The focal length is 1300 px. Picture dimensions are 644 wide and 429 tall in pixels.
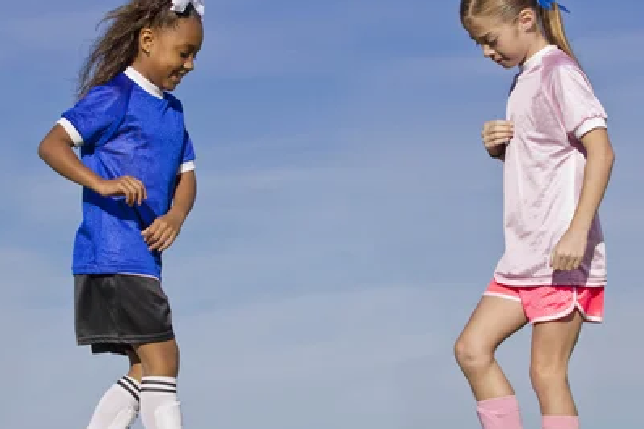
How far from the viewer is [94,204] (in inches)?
322

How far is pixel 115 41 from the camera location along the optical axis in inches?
340

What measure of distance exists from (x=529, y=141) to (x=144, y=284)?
254 centimetres

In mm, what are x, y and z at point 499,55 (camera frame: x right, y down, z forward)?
(1017, -910, 7449)

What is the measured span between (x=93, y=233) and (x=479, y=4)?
2.79 m

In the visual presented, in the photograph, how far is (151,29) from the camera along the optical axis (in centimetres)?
857

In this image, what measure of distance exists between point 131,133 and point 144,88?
0.35 m

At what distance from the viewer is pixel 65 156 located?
8.07m

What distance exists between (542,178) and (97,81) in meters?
3.14

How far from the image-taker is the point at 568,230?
6.86m

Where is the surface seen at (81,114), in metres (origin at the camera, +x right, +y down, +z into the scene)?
(-1.52, -0.63, 8.27)

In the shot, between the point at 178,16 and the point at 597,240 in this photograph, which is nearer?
the point at 597,240

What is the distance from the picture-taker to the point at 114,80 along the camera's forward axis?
8.50 meters

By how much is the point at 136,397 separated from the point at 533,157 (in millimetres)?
3070

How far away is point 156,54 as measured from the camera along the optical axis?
28.0 feet

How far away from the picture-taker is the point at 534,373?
7155 mm

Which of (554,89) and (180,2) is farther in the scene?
(180,2)

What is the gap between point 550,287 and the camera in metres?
7.10

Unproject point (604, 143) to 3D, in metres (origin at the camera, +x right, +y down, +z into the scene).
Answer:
(1.52, -0.38, 6.96)

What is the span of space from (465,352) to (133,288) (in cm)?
210
